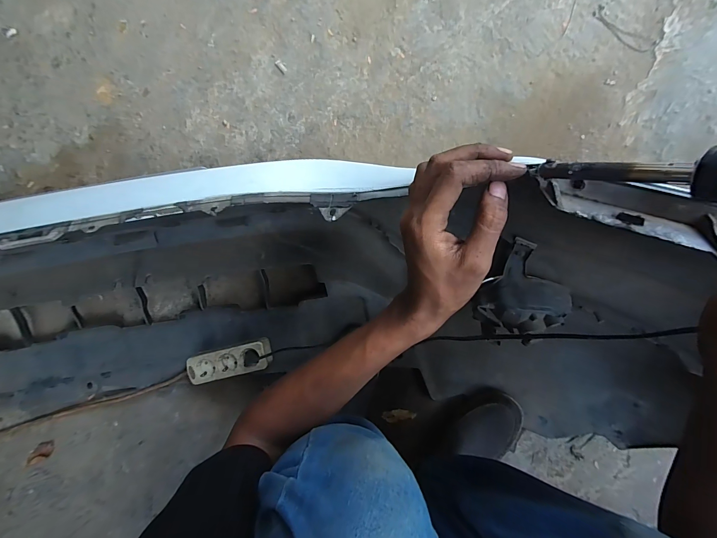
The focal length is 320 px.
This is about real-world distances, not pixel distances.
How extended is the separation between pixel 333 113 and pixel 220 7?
0.307 meters

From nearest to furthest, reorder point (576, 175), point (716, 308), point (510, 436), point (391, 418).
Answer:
point (716, 308)
point (576, 175)
point (510, 436)
point (391, 418)

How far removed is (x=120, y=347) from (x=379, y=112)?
70.8 centimetres

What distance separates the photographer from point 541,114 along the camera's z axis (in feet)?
1.996

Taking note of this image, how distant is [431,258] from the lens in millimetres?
255

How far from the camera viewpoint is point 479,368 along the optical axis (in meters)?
0.604

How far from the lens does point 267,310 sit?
24.50 inches

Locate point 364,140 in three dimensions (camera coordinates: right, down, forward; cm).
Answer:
(1.3, -25.6, 62.9)

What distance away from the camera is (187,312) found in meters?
0.641

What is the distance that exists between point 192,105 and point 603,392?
3.074ft

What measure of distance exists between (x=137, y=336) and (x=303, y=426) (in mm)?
512

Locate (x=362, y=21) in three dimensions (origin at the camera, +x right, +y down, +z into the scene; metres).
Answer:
(0.008, -0.480, 0.615)

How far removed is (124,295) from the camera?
0.642 m

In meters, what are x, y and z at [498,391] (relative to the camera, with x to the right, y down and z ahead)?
(0.257, 0.225, 0.581)

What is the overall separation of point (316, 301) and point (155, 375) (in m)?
0.369

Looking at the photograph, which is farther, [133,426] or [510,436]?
[133,426]

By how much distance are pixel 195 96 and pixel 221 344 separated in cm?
49.8

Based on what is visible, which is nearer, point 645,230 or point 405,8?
point 645,230

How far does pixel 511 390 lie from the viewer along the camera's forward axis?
23.39 inches

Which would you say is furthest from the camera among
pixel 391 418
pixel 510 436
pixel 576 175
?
pixel 391 418

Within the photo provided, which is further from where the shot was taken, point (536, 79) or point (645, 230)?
point (536, 79)

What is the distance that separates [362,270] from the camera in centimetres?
58.6

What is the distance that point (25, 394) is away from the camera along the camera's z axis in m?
0.660
